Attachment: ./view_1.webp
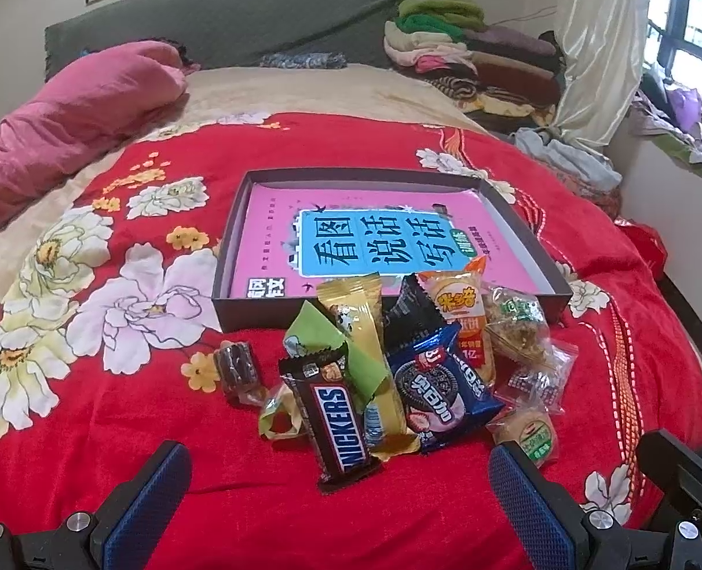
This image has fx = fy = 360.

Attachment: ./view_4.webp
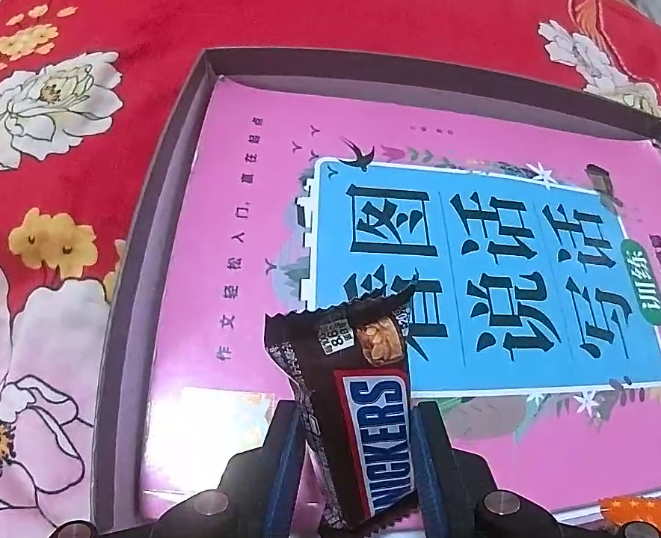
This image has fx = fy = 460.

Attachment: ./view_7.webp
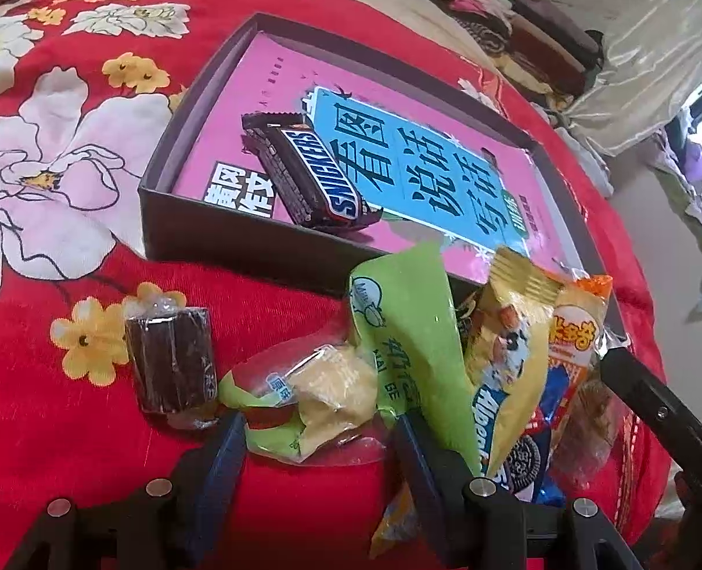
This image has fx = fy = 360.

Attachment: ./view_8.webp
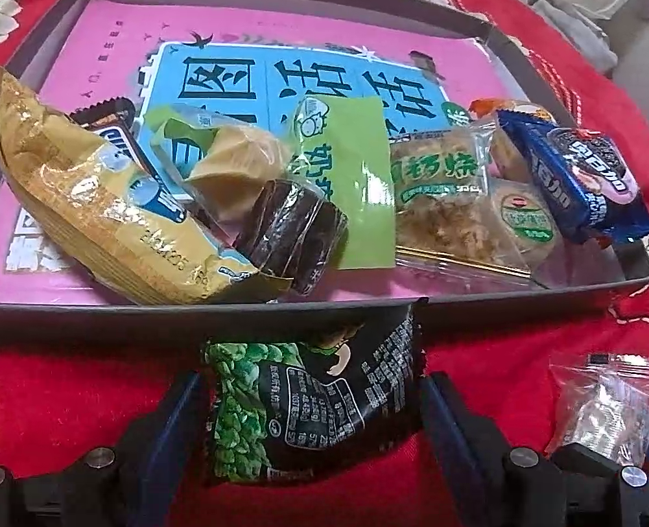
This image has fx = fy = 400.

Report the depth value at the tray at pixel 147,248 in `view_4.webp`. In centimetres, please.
About 16.2 centimetres

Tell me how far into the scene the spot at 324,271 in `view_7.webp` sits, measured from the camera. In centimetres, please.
About 12.9 centimetres

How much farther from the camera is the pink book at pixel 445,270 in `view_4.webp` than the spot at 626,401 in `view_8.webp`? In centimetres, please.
7.4 centimetres

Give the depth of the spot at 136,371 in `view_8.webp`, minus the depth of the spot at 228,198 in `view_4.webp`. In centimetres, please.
-9.6 centimetres

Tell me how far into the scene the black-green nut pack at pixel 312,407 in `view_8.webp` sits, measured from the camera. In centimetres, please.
About 9.1 centimetres

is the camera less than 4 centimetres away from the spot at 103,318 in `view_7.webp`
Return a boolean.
False

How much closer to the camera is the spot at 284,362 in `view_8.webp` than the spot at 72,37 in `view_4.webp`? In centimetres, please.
16.2 centimetres

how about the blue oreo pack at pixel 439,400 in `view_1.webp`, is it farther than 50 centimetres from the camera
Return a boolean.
False

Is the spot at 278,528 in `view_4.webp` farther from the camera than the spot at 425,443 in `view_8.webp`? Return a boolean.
False

